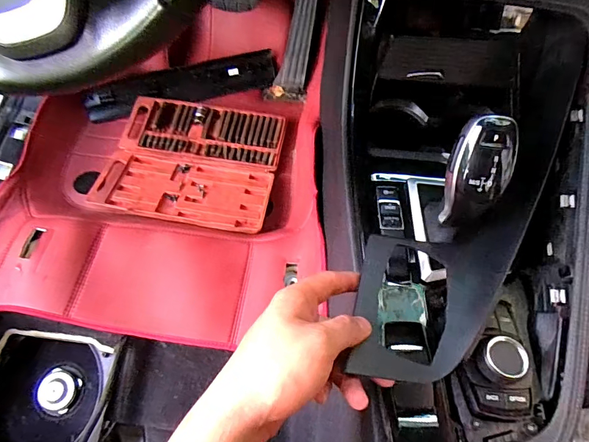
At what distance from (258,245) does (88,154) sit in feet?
1.363

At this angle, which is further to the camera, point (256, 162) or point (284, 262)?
point (256, 162)

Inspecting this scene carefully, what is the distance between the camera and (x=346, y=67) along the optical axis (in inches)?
19.73

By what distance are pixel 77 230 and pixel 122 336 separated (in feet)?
0.616

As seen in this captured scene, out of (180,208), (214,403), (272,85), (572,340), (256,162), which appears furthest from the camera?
(272,85)

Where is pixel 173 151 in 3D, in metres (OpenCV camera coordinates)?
(-0.239, -0.138, 0.760)

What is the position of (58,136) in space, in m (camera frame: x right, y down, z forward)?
(-0.456, -0.163, 0.734)

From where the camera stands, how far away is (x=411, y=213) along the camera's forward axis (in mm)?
431

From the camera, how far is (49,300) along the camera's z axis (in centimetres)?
54.9

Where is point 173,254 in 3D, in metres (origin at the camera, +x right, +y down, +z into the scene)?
(-0.199, 0.055, 0.630)

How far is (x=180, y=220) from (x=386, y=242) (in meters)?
0.405

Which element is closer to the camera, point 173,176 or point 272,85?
point 173,176

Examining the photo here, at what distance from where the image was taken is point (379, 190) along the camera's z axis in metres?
0.451

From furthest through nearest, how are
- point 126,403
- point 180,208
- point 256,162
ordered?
point 256,162
point 180,208
point 126,403

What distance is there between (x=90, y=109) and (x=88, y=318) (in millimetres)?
450

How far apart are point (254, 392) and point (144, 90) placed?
29.29 inches

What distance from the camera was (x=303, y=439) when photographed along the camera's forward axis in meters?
0.533

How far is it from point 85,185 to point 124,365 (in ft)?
1.087

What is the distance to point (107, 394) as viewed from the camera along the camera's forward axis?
567 mm

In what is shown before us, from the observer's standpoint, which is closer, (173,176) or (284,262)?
(284,262)

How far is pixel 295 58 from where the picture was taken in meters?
0.856

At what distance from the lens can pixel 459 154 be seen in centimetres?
33.4

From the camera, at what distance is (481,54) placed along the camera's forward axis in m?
0.516
